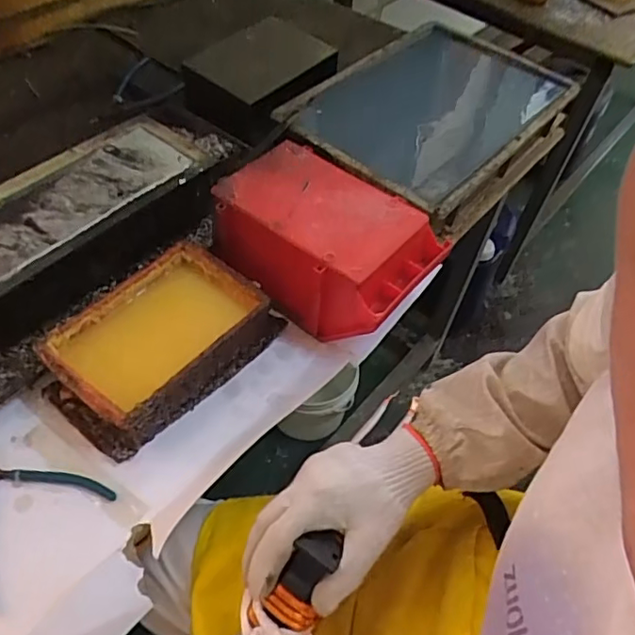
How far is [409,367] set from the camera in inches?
56.79

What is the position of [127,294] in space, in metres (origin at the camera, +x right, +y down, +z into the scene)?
(-0.198, -0.024, 0.606)

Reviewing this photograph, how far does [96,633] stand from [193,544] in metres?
0.110

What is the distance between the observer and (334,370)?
0.621m

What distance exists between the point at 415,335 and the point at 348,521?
1063 millimetres

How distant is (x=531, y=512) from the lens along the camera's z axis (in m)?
0.312

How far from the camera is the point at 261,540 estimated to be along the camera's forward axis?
423 millimetres

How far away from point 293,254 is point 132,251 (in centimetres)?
21.0

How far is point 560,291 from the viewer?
1.868 m

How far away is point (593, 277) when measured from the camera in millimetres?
1937

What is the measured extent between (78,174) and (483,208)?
56.8 centimetres

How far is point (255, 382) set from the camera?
62.0cm

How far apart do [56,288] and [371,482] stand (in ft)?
1.395

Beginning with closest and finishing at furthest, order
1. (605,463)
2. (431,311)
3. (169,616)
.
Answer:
(605,463) → (169,616) → (431,311)

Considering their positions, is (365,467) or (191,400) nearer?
(365,467)

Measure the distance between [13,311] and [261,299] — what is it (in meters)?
0.272

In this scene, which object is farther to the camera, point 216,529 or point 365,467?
point 216,529

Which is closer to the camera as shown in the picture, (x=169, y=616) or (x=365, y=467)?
(x=365, y=467)

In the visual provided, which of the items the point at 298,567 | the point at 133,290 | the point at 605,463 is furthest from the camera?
the point at 133,290

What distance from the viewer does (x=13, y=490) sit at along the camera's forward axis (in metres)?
0.527

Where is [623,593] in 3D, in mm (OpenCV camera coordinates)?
(130, 117, 247)

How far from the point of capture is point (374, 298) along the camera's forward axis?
604mm

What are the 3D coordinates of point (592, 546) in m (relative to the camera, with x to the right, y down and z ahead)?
(0.127, 0.106, 0.269)
